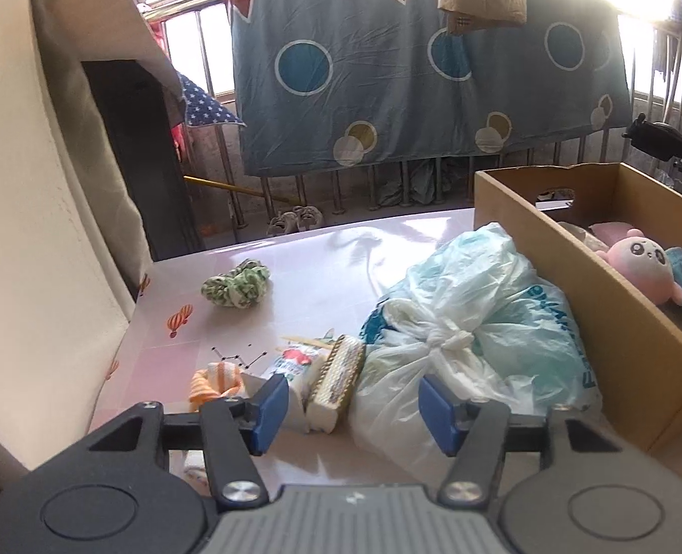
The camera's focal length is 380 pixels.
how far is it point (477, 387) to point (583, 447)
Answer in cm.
Approx. 17 cm.

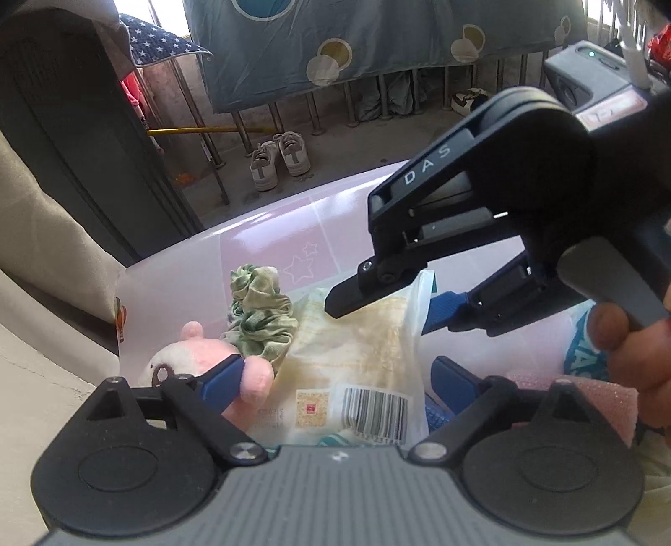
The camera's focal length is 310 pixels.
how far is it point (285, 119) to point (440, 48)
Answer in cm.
Approx. 71 cm.

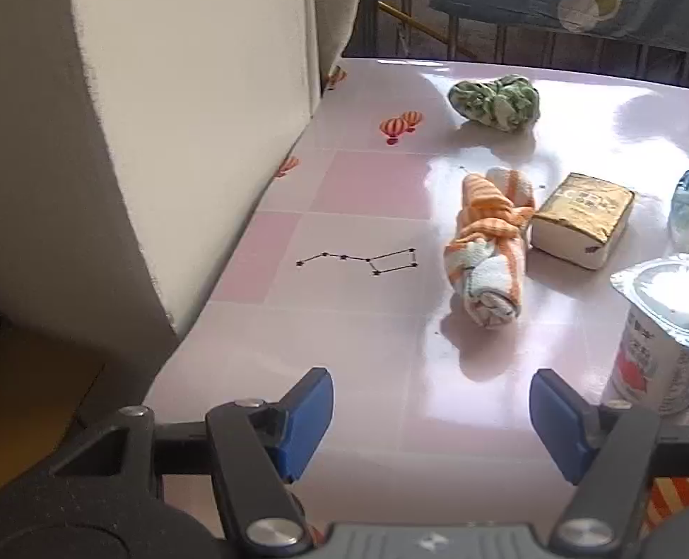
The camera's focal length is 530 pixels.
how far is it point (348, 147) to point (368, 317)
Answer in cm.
Approx. 22 cm.

